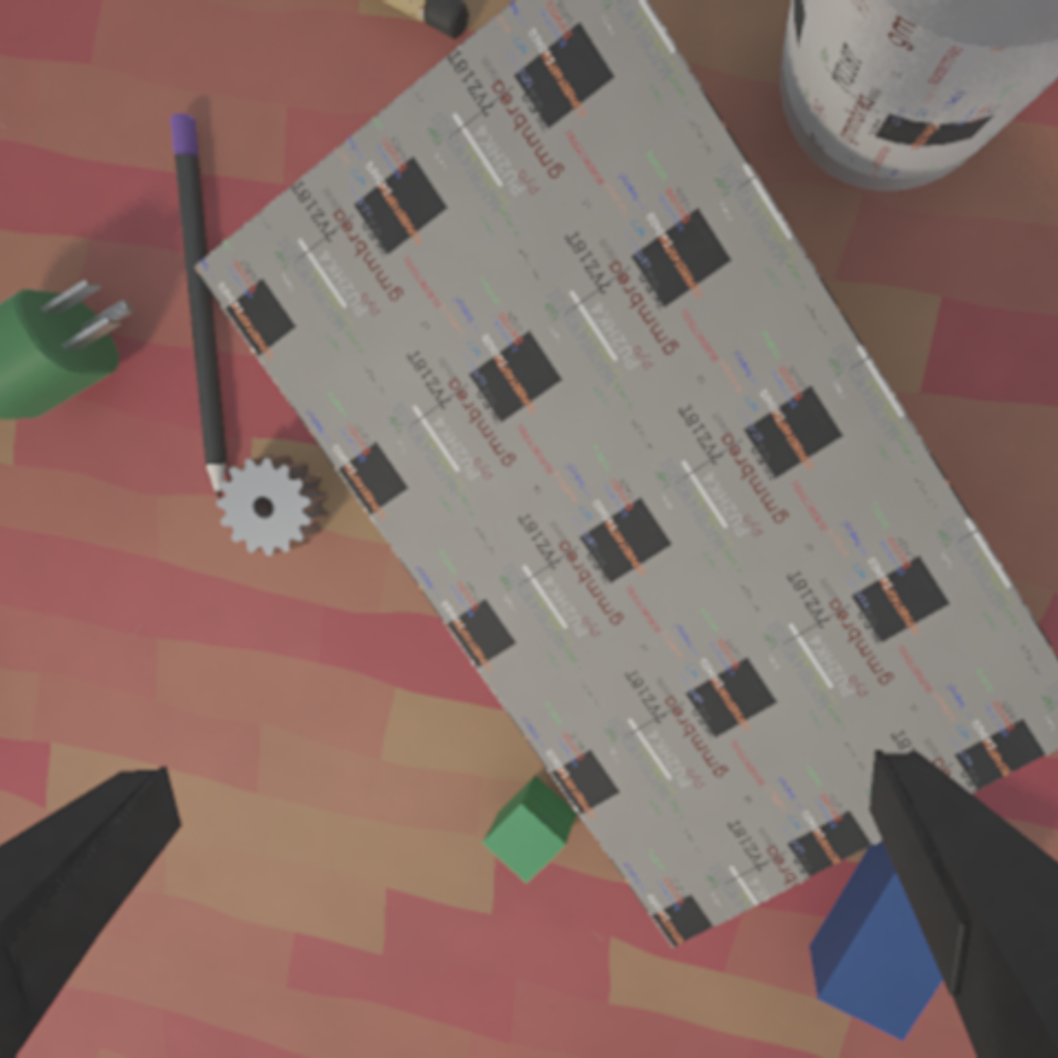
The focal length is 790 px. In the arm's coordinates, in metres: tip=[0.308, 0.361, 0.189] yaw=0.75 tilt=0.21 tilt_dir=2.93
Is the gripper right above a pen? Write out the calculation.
Pen: at (199, 296)
Spot straight below the gripper: (613, 604)
Error right in the picture: about -0.142 m
Error up in the picture: about 0.093 m
Picture right, in the arm's axes = (cos(yaw), sin(yaw)) = (cos(0.75), sin(0.75)) = (0.732, 0.682)
Picture up, in the arm's axes = (-sin(yaw), cos(yaw)) = (-0.682, 0.732)
Move = error right * picture right + error up * picture up = -0.142 * (0.732, 0.682) + 0.093 * (-0.682, 0.732) = (-0.167, -0.029) m
Goal = tip + move = (0.308, 0.361) + (-0.167, -0.029) = (0.141, 0.332) m
Distance to move = sqrt((-0.167)^2 + (-0.029)^2) = 0.169 m
Lined up (within 0.02 m)? 0.169 >= 0.02, so no
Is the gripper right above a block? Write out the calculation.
Block: at (530, 829)
Spot straight below the gripper: (613, 604)
Error right in the picture: about -0.034 m
Error up in the picture: about -0.087 m
Picture right, in the arm's axes = (cos(yaw), sin(yaw)) = (cos(0.75), sin(0.75)) = (0.732, 0.682)
Picture up, in the arm's axes = (-sin(yaw), cos(yaw)) = (-0.682, 0.732)
Move = error right * picture right + error up * picture up = -0.034 * (0.732, 0.682) + (-0.087) * (-0.682, 0.732) = (0.034, -0.087) m
Goal = tip + move = (0.308, 0.361) + (0.034, -0.087) = (0.342, 0.274) m
Distance to move = sqrt(0.034^2 + (-0.087)^2) = 0.093 m
Lined up (within 0.02 m)? 0.093 >= 0.02, so no
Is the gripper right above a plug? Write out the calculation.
Plug: at (31, 353)
Spot straight below the gripper: (613, 604)
Error right in the picture: about -0.181 m
Error up in the picture: about 0.074 m
Picture right, in the arm's axes = (cos(yaw), sin(yaw)) = (cos(0.75), sin(0.75)) = (0.732, 0.682)
Picture up, in the arm's axes = (-sin(yaw), cos(yaw)) = (-0.682, 0.732)
Move = error right * picture right + error up * picture up = -0.181 * (0.732, 0.682) + 0.074 * (-0.682, 0.732) = (-0.183, -0.069) m
Goal = tip + move = (0.308, 0.361) + (-0.183, -0.069) = (0.125, 0.292) m
Distance to move = sqrt((-0.183)^2 + (-0.069)^2) = 0.196 m
Lined up (within 0.02 m)? 0.196 >= 0.02, so no
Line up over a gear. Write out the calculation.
Gear: at (261, 510)
Spot straight below the gripper: (613, 604)
Error right in the picture: about -0.127 m
Error up in the picture: about 0.021 m
Picture right, in the arm's axes = (cos(yaw), sin(yaw)) = (cos(0.75), sin(0.75)) = (0.732, 0.682)
Picture up, in the arm's axes = (-sin(yaw), cos(yaw)) = (-0.682, 0.732)
Move = error right * picture right + error up * picture up = -0.127 * (0.732, 0.682) + 0.021 * (-0.682, 0.732) = (-0.107, -0.071) m
Goal = tip + move = (0.308, 0.361) + (-0.107, -0.071) = (0.201, 0.290) m
Distance to move = sqrt((-0.107)^2 + (-0.071)^2) = 0.128 m
Lined up before the move (within 0.02 m)? 0.128 >= 0.02, so no
